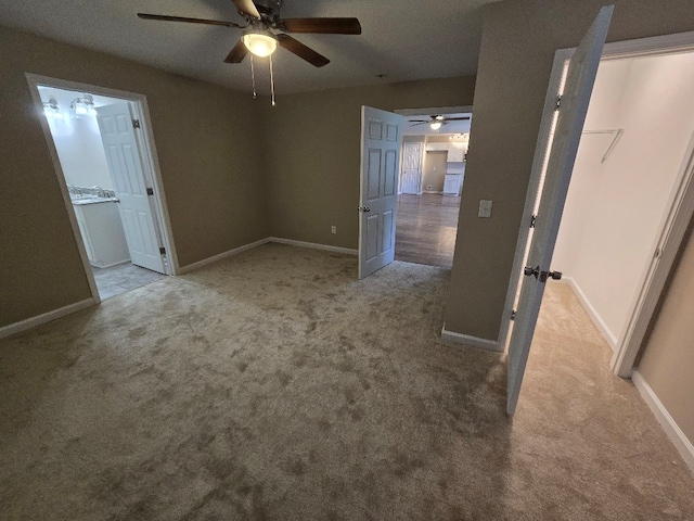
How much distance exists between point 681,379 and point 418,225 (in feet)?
17.5

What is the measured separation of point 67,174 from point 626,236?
697 centimetres

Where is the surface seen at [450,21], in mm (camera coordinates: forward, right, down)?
(2072, 747, -1724)

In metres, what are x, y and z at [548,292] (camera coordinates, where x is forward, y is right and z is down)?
(3.32, 2.33, 0.37)

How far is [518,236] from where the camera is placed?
2.03 meters

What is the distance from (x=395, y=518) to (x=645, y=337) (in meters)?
1.98

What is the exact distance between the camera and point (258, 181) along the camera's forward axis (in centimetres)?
488

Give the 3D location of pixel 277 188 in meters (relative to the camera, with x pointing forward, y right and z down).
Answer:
(4.95, -1.20, -1.24)

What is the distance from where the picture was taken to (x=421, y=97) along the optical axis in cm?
364

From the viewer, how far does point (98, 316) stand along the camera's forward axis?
2779 millimetres

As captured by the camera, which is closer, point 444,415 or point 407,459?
point 407,459

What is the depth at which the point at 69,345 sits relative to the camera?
7.67 ft

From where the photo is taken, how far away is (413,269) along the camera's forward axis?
4.03m

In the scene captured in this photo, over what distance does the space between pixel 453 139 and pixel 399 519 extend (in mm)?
12563

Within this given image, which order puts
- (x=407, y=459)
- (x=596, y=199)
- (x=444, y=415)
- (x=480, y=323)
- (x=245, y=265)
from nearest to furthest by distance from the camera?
(x=407, y=459)
(x=444, y=415)
(x=480, y=323)
(x=596, y=199)
(x=245, y=265)

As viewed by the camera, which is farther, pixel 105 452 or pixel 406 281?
pixel 406 281

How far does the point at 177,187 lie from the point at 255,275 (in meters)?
1.47

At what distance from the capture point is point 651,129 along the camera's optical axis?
227cm

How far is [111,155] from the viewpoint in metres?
3.66

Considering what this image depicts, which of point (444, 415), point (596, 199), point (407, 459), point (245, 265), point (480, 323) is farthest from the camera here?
point (245, 265)

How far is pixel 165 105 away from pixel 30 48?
111 centimetres

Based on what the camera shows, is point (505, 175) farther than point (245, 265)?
No

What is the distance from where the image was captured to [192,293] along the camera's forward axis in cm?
325
